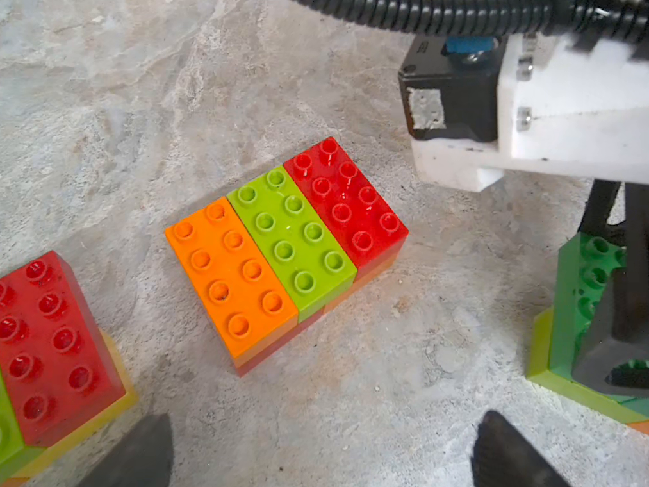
Say how far the tool tip is from the lego block at x=312, y=266.
A. 94 mm B. 23 mm C. 47 mm
-> A
